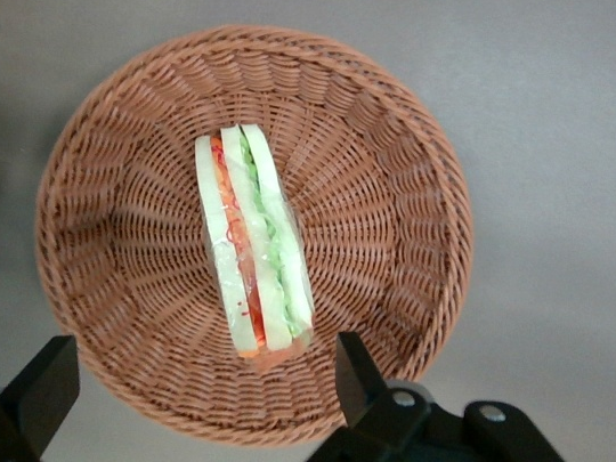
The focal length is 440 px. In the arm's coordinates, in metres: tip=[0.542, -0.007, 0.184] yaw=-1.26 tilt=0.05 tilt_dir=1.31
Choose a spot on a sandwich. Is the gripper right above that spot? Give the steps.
Sandwich: pixel (253, 245)
Spot straight below the gripper: (249, 271)
Error right in the image ≈ 0.001 m
Error up in the image ≈ 0.011 m
Image right, in the arm's axes = (cos(yaw), sin(yaw)) = (cos(-1.26), sin(-1.26)) = (0.306, -0.952)
Image up, in the arm's axes = (-sin(yaw), cos(yaw)) = (0.952, 0.306)
Move = error right × image right + error up × image up = 0.001 × (0.306, -0.952) + 0.011 × (0.952, 0.306) = (0.011, 0.002) m
Goal = tip + move = (0.542, -0.007) + (0.011, 0.002) = (0.553, -0.005) m
Distance to move = √(0.011² + 0.002²) = 0.011 m
Lined up (within 0.02 m)? 0.011 < 0.02, so yes
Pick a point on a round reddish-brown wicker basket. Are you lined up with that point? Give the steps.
Round reddish-brown wicker basket: pixel (116, 235)
Spot straight below the gripper: (249, 271)
Error right in the image ≈ -0.111 m
Error up in the image ≈ -0.003 m
Image right, in the arm's axes = (cos(yaw), sin(yaw)) = (cos(-1.26), sin(-1.26)) = (0.306, -0.952)
Image up, in the arm's axes = (-sin(yaw), cos(yaw)) = (0.952, 0.306)
Move = error right × image right + error up × image up = -0.111 × (0.306, -0.952) + (-0.003) × (0.952, 0.306) = (-0.037, 0.105) m
Goal = tip + move = (0.542, -0.007) + (-0.037, 0.105) = (0.505, 0.098) m
Distance to move = √((-0.037)² + 0.105²) = 0.111 m
Lined up (within 0.02 m)? 0.111 ≥ 0.02, so no
